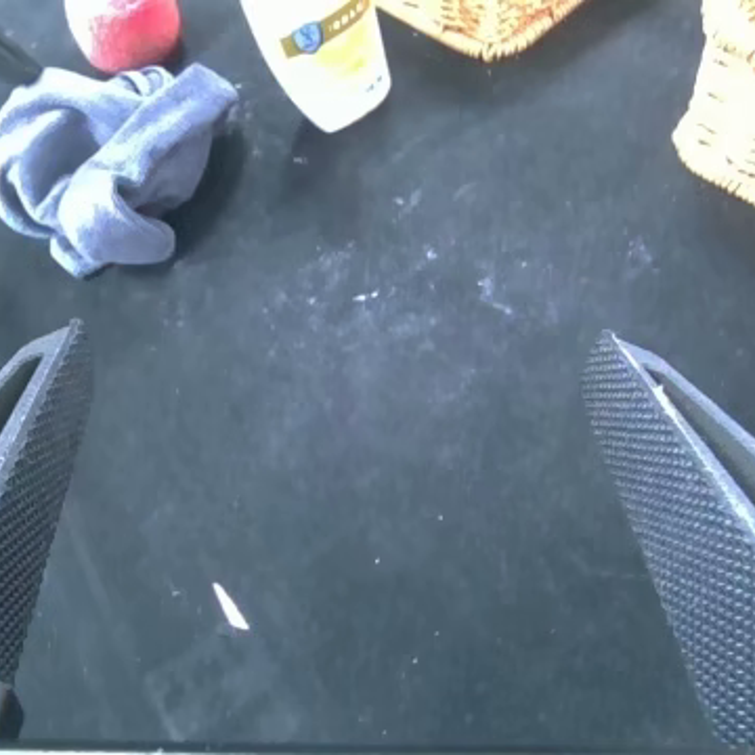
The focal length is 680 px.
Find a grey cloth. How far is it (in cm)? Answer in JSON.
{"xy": [108, 170], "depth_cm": 33.3}
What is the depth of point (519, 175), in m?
0.321
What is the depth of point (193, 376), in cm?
32.9
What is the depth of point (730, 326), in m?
0.259
